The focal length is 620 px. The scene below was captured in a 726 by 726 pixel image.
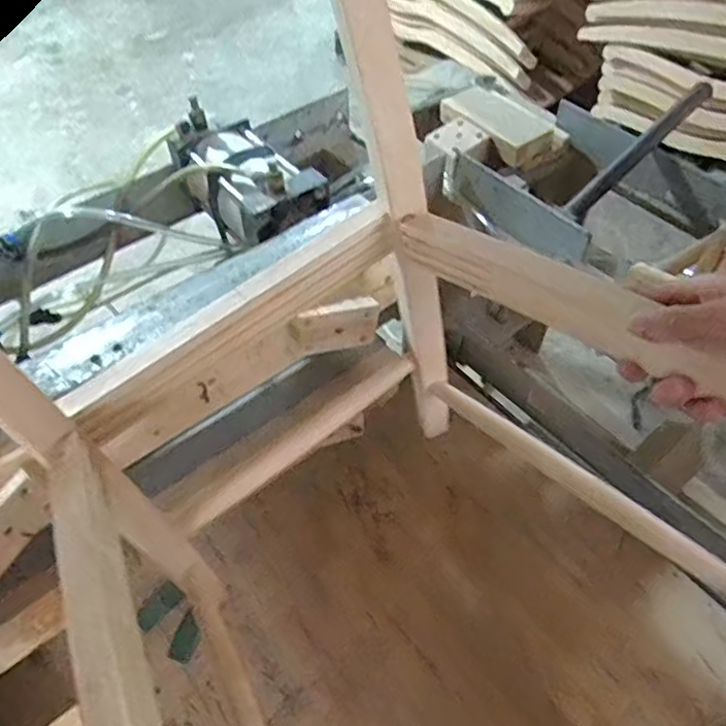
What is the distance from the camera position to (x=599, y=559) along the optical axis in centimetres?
90.3

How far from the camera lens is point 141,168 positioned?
2.749ft

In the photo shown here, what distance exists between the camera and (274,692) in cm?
79.6

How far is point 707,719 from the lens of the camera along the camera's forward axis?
0.770 m

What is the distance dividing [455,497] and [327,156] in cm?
59.2

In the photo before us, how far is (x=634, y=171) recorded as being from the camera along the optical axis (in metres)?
0.891

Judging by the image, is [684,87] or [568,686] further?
[684,87]

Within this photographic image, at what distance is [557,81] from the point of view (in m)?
2.300

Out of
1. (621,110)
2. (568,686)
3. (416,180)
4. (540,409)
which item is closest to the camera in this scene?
(416,180)

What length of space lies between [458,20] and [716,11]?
0.882 metres

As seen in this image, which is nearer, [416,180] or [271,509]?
[416,180]

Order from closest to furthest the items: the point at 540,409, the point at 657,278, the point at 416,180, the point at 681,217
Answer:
the point at 416,180
the point at 657,278
the point at 681,217
the point at 540,409

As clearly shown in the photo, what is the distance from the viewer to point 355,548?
3.025 feet

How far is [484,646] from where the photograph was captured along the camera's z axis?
841 millimetres

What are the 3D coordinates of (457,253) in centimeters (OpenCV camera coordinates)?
(7.3, -8.6, 47.9)

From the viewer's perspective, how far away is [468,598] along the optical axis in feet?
2.884

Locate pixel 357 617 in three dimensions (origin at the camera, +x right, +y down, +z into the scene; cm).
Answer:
(-0.8, 35.4, 85.8)

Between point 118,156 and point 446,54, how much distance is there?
134.4 centimetres

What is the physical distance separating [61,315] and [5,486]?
0.480 metres

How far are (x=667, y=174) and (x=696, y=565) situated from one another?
1.860 feet

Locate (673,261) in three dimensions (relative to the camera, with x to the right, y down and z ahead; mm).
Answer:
(333, -109, 659)

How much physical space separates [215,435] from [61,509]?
42.6 cm

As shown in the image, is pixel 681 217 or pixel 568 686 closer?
pixel 568 686
